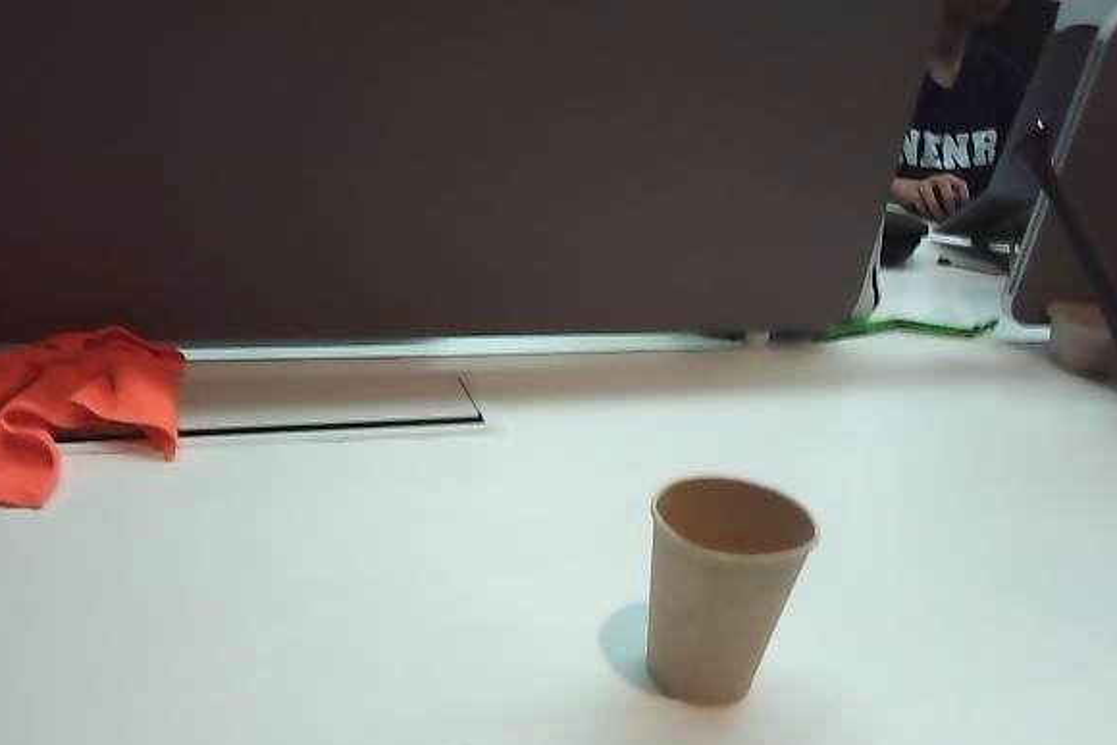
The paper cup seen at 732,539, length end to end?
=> ~10.5 cm
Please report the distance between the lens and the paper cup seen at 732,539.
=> ~42.6 cm
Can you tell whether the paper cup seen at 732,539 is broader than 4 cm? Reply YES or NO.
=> YES
